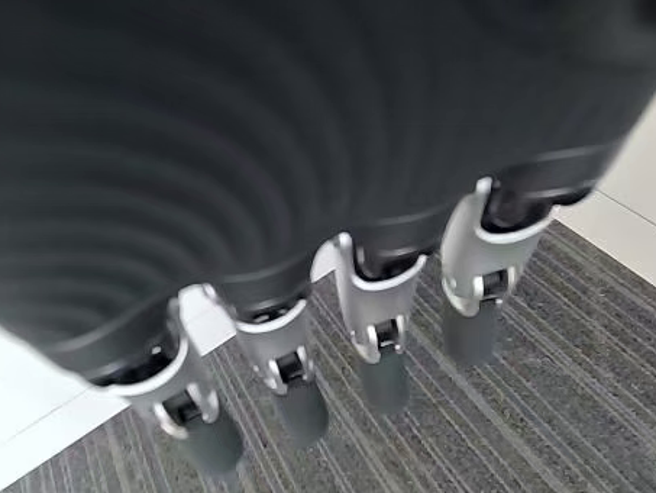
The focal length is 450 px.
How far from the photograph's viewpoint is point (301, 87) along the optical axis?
0.07 metres

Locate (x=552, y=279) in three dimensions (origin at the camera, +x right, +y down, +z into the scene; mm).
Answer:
(221, 34, 451)

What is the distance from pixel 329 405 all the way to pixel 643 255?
0.32 metres

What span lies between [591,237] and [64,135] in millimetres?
500

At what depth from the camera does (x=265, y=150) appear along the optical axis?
73 mm

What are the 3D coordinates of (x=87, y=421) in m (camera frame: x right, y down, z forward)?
(-0.277, 0.202, 0.500)

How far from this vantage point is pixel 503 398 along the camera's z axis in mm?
398

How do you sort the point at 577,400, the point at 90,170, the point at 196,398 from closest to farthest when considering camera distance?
the point at 90,170
the point at 196,398
the point at 577,400

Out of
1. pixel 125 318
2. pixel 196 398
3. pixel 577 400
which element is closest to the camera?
pixel 125 318

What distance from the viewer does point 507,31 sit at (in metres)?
0.07

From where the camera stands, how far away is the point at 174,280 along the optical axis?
0.09 m

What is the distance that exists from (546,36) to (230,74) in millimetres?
47

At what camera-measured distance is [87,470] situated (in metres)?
0.47

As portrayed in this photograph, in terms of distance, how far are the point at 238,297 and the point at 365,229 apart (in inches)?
1.40

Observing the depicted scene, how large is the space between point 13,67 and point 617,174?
0.49m

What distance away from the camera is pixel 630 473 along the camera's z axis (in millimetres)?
338

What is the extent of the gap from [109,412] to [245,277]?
1.657ft

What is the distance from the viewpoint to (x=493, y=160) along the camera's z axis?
93 mm

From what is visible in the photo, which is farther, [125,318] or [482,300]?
[482,300]

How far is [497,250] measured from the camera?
136 mm

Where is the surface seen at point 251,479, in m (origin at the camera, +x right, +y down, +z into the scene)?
(-0.075, 0.230, 0.425)

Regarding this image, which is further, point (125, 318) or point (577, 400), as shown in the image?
point (577, 400)

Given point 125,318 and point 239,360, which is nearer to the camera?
point 125,318
